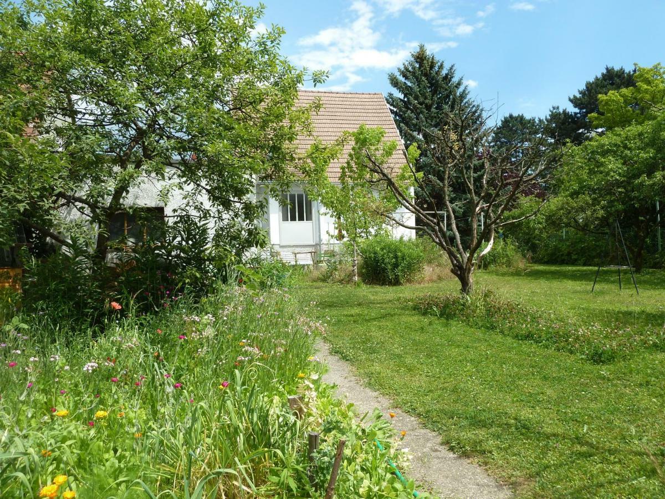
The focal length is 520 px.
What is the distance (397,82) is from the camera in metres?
28.9

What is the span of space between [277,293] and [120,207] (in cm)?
276

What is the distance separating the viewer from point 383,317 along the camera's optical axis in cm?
1062

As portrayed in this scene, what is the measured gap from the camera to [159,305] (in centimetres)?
755

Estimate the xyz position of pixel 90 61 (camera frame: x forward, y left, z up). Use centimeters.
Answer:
(691, 323, 251)

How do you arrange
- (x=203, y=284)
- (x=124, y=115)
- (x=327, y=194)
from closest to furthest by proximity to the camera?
(x=124, y=115), (x=203, y=284), (x=327, y=194)

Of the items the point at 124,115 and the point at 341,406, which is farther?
the point at 124,115

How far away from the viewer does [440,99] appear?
28.9m

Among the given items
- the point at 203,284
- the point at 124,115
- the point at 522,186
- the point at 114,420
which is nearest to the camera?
the point at 114,420

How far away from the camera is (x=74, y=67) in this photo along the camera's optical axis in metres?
7.16

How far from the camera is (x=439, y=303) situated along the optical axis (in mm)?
11195

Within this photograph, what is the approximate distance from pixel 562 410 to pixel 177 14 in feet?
25.3

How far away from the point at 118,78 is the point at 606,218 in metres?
17.2

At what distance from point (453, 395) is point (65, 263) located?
5592 mm

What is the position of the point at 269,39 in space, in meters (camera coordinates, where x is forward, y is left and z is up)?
(8.86, 1.09, 3.60)

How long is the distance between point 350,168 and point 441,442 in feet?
39.9

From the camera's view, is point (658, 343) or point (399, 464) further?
point (658, 343)

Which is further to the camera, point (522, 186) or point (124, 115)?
point (522, 186)

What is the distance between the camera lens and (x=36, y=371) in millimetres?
4246

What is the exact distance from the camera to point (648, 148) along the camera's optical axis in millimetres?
17438

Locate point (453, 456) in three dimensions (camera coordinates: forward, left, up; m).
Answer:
(4.26, -1.00, -1.70)

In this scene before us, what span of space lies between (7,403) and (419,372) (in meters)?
4.62

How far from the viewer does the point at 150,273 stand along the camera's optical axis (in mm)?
7676
